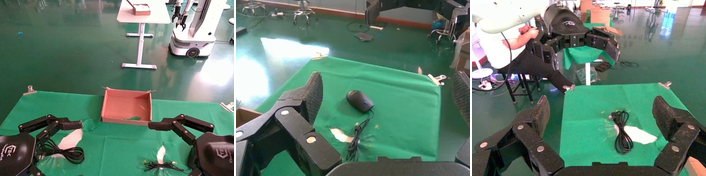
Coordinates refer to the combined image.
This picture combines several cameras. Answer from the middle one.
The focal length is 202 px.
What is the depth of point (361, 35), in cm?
278.9
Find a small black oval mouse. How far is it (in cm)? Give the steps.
Pixel: (360, 100)
Edge pixels: (349, 91), (369, 110)
Span in the image = √((369 − 349)² + (110 − 91)²) = 28 px
Actual span ≈ 9.6 cm
Distance = focal length × actual span ÷ span in the image = 202 × 9.6 ÷ 28 = 69.3 cm
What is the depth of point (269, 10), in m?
3.470
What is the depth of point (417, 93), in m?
0.775
